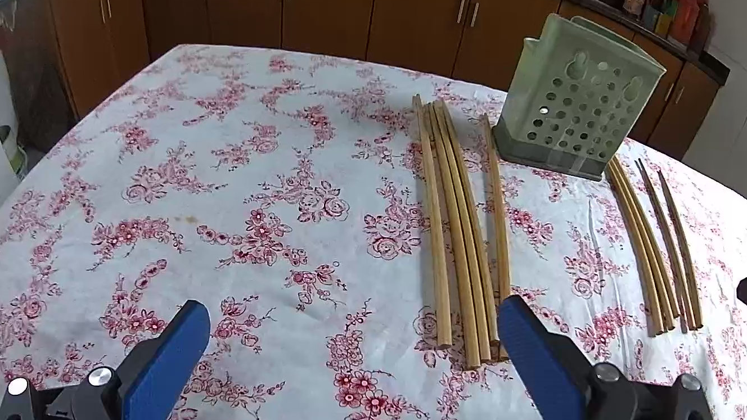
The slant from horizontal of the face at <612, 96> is 85 degrees.
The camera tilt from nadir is 44 degrees.
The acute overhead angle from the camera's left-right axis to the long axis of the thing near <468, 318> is 87 degrees.
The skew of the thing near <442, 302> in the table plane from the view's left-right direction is 88 degrees.
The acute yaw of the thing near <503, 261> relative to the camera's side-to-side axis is 79 degrees.
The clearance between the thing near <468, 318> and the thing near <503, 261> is 17 millimetres.
